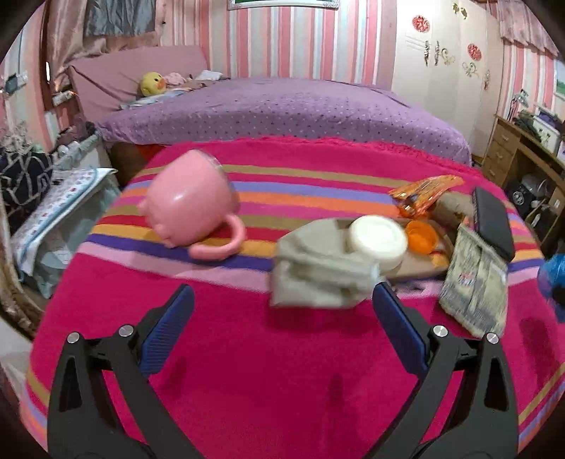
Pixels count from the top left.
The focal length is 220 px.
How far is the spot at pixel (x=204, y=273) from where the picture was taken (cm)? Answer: Around 17 cm.
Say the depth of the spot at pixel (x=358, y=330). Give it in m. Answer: Its depth is about 0.14 m.
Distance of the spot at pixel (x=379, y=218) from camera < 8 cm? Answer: no
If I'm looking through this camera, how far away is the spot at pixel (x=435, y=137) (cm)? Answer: Roughly 74 cm from the viewpoint.
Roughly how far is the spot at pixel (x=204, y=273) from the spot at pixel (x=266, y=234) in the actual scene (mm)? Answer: It comes to 69 mm.
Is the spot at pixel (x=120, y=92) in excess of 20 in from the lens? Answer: yes
